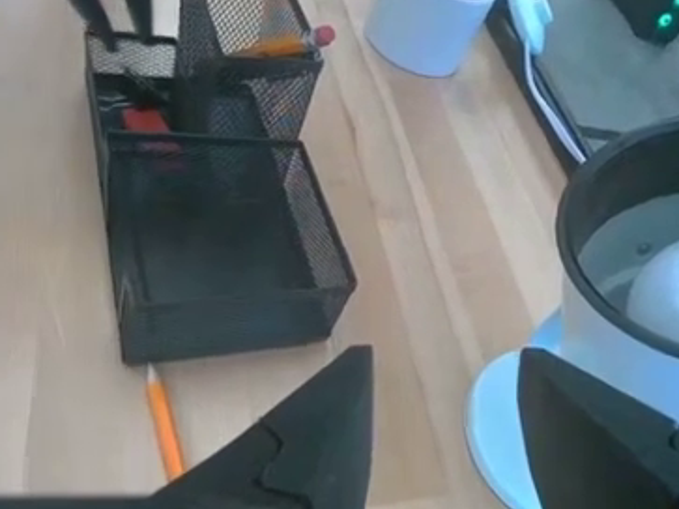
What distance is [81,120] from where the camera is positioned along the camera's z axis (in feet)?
1.253

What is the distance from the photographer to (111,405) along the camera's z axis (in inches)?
10.86

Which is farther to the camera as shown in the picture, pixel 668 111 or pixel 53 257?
pixel 668 111

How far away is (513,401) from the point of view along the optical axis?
328 millimetres

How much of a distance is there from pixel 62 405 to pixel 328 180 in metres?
0.216

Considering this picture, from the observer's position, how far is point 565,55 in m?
2.644

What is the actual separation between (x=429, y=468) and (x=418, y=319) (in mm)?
92

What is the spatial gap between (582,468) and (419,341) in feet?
0.905

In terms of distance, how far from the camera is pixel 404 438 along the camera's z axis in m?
0.307

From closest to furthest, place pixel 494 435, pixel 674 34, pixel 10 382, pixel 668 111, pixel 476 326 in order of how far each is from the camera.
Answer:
pixel 10 382 < pixel 494 435 < pixel 476 326 < pixel 668 111 < pixel 674 34

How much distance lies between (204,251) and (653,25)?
3342 millimetres

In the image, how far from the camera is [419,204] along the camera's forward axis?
426 mm

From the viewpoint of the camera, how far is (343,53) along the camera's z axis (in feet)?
1.700

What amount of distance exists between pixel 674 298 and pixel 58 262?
0.279 m

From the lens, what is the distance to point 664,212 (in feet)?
0.804

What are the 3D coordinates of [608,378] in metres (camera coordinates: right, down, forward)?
(0.095, 0.044, 0.206)

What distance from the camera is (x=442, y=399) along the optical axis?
0.329 metres

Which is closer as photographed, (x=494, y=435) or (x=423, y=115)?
(x=494, y=435)

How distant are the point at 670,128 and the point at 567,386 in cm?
18.0

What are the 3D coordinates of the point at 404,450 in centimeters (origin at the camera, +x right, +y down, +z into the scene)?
(3.3, 9.9, 30.3)

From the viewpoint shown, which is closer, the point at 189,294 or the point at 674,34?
the point at 189,294

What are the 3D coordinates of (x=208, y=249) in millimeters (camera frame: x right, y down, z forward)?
(-71, -2, 344)

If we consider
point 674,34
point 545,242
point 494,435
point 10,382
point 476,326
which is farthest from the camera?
point 674,34
